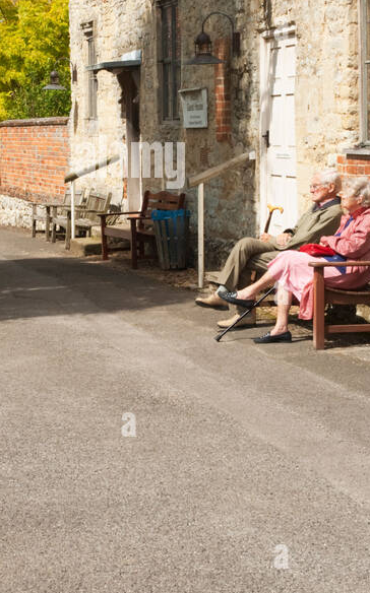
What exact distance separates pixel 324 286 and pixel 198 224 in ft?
17.3

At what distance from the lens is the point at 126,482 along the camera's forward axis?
5.64 meters

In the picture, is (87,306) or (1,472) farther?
(87,306)

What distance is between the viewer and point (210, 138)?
15.2 m

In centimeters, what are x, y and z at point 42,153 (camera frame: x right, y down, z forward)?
(-337, -337, 2680)

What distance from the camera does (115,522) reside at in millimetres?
5065

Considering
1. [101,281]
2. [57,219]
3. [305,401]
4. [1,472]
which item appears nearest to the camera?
[1,472]

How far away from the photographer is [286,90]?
1269 centimetres

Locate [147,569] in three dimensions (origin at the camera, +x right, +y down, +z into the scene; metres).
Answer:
(-0.15, 1.04, 4.50)

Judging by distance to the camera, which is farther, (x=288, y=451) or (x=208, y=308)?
(x=208, y=308)

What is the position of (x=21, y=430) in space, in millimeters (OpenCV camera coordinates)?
(-946, 770, 6677)

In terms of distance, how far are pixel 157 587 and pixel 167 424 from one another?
2.52 meters

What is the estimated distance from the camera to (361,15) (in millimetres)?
10749

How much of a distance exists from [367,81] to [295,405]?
4.56 meters

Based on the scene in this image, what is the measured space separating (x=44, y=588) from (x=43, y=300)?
8577mm

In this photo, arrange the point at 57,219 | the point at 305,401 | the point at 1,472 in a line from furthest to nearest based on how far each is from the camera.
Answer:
the point at 57,219, the point at 305,401, the point at 1,472

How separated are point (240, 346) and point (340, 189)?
229 cm

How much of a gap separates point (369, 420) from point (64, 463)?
196 cm

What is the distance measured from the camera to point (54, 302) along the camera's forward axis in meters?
12.6

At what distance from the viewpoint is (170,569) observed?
14.8ft

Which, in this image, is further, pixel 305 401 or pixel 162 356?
pixel 162 356

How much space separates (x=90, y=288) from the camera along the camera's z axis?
1383 centimetres

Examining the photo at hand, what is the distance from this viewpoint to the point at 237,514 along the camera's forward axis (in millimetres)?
5187
